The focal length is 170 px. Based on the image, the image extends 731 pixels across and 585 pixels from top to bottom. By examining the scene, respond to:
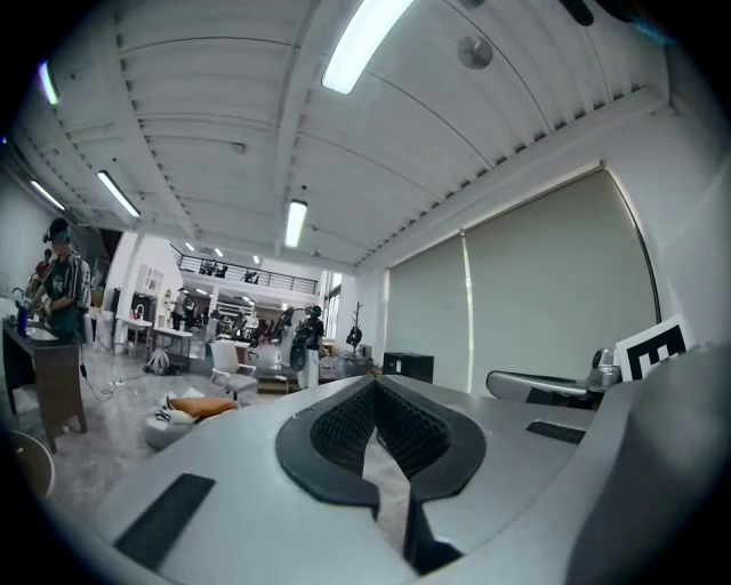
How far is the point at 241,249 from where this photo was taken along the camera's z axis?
9.640 feet

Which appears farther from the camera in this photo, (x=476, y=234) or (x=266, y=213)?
(x=266, y=213)

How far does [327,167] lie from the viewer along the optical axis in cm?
151.1

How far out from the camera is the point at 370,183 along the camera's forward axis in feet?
5.656

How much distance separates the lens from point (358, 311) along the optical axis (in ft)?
8.760

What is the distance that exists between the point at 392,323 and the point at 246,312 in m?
4.558

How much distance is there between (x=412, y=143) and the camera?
47.98 inches

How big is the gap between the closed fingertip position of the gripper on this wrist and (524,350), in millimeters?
1752

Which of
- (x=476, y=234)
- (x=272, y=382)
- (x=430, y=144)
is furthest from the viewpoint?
(x=272, y=382)

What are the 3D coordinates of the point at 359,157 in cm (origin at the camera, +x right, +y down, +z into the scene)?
(-10.8, -127.6, 139.7)

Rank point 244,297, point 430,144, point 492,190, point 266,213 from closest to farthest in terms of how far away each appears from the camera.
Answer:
point 430,144 < point 492,190 < point 266,213 < point 244,297

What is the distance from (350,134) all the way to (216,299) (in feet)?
20.405

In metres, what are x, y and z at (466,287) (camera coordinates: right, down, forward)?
(1.094, -0.044, 1.823)

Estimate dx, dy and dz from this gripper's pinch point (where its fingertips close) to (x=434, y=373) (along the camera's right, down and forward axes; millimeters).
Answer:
(802, 986, 1887)

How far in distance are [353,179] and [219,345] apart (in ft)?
8.553

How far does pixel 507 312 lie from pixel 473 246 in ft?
2.772

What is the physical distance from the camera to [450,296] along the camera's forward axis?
2006 mm

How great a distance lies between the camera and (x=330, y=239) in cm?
297.2

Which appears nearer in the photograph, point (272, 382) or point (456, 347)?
point (456, 347)

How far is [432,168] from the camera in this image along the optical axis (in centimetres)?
146.6

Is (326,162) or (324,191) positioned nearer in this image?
(326,162)

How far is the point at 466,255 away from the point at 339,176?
1.686 metres

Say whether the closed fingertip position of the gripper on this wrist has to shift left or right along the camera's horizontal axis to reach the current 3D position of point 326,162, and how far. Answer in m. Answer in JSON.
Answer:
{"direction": "left", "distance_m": 0.449}

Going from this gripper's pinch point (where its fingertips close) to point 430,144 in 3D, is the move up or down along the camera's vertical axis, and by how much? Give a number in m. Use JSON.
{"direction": "up", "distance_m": 1.349}

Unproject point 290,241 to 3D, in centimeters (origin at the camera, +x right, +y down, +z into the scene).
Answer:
(-118.9, -73.9, 238.4)

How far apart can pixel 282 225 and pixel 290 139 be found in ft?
4.577

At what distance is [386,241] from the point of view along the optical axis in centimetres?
299.9
